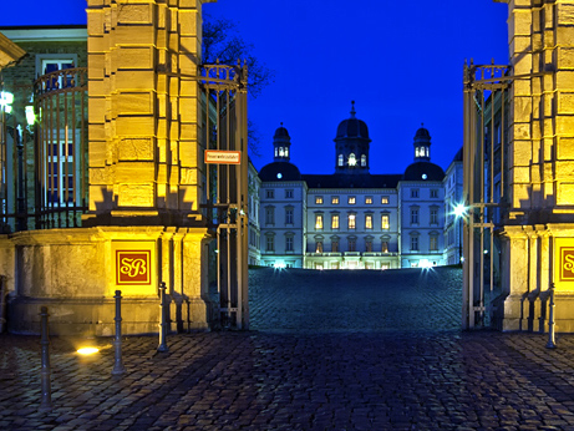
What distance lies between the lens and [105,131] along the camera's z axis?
12387 mm

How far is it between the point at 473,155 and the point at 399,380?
548cm

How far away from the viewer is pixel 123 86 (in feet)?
39.5

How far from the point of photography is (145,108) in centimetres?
1197

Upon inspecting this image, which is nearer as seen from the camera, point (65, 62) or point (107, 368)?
point (107, 368)

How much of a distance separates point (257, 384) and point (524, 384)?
9.70ft

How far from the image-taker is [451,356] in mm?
9702

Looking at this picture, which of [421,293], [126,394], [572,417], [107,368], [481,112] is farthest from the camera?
[421,293]

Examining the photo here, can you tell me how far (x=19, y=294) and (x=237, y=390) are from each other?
6.41m

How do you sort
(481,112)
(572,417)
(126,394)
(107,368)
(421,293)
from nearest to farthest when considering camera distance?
1. (572,417)
2. (126,394)
3. (107,368)
4. (481,112)
5. (421,293)

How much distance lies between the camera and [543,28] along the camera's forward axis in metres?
11.6

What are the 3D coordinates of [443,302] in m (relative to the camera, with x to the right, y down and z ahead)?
(4.46, 2.43, 20.29)

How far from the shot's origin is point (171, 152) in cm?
1226

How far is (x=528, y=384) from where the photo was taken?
7.89 m

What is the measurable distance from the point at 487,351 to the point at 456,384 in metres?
2.20

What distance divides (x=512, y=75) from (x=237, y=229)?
5518 mm

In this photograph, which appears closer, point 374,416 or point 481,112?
point 374,416

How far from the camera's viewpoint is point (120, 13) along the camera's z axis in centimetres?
1200

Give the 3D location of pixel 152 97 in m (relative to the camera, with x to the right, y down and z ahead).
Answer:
(-2.20, -1.96, 11.98)

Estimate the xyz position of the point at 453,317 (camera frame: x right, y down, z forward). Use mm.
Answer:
(3685, 2215, 15787)

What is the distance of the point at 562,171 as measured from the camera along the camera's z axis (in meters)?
11.5

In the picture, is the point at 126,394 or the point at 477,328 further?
the point at 477,328

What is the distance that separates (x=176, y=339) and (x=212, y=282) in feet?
9.86
